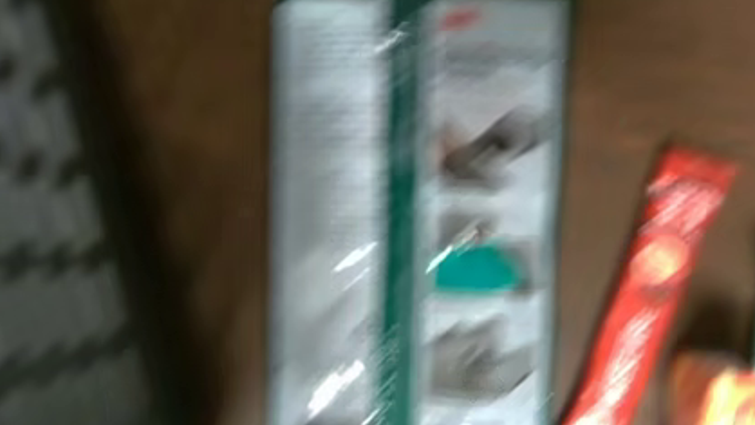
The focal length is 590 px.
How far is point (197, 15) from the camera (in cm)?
28.1
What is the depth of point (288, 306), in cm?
27.7
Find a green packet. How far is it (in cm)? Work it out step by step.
Position in the image: (419, 26)
Edge pixels: (273, 236), (552, 249)
Span in the image = sqrt((552 - 273)**2 + (249 - 236)**2) = 279 px
Actual span ~ 13.0 cm
Distance = focal length * actual span / span in the image = 590 * 13.0 / 279 = 27.5 cm
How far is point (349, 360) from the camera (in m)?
0.274
